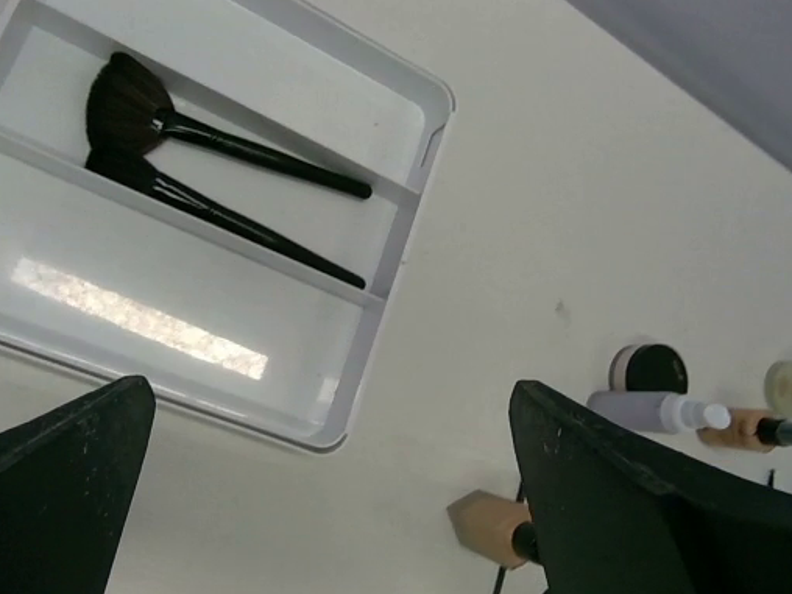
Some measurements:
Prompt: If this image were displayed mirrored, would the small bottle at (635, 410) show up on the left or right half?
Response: Left

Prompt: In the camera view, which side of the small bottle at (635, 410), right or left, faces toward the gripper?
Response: Left

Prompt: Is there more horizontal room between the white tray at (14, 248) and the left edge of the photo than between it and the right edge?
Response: No

